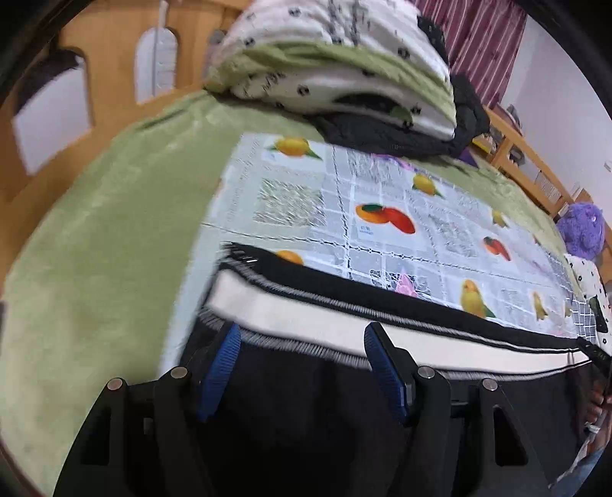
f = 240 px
How much distance separates the camera from the fruit-print plastic sheet at (382, 199) (centimetres)? Answer in JSON.
Answer: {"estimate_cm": 30.6}
How much distance separates the camera from the green bedspread at (114, 237) (centimetres)? Answer in JSON.
Answer: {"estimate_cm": 17.7}
How much distance separates the camera from the spot at pixel (221, 179) (centimetres)? Answer in JSON.
Answer: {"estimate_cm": 25.8}
